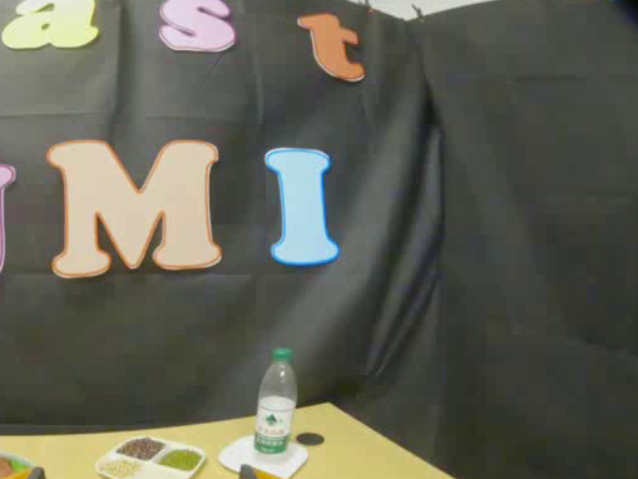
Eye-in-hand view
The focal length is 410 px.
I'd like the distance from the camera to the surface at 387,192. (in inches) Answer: 41.7in
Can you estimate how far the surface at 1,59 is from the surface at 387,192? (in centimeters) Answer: 98.1cm
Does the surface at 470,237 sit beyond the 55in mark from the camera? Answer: No
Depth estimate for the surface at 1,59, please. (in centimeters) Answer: 63.5cm
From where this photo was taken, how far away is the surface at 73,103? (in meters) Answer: 0.715m
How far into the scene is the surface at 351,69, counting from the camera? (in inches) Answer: 43.4in
